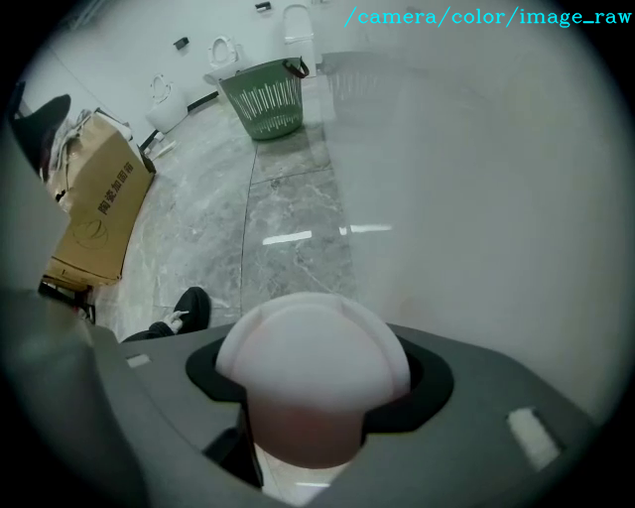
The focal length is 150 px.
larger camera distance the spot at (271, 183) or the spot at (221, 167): the spot at (221, 167)
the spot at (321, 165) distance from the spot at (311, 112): 48.1 cm
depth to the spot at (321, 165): 46.6 cm
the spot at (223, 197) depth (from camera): 46.2 cm
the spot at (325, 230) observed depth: 37.9 cm
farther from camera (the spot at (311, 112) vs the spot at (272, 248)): the spot at (311, 112)
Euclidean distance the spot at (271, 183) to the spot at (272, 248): 23.6 cm
